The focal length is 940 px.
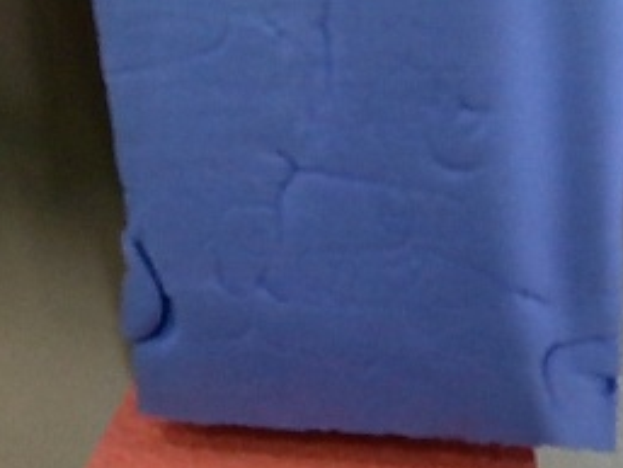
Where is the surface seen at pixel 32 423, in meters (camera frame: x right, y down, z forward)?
(-0.057, 0.039, 0.199)

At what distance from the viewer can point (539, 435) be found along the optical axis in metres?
0.111

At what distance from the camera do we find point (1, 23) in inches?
6.71

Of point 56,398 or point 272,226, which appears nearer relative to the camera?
point 272,226

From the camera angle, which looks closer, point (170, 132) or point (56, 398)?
point (170, 132)

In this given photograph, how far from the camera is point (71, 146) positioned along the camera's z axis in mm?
176

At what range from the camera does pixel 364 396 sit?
0.114 metres

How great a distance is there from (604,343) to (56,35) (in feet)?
0.365

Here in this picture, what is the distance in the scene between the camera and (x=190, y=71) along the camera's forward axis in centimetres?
10.5

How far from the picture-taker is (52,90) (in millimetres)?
173

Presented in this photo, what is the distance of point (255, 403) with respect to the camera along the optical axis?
119 mm

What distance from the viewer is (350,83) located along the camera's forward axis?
0.101 meters

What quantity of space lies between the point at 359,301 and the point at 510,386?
2.0cm

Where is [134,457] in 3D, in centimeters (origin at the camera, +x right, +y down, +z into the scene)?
(-2.2, 2.9, 12.3)

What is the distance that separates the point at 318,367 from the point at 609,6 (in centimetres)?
5.4

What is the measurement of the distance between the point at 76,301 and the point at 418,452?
90 millimetres

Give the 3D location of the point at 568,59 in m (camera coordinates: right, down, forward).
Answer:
(0.027, -0.018, 0.095)

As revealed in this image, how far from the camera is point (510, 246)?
4.06 inches

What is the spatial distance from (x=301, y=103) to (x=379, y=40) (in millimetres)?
11
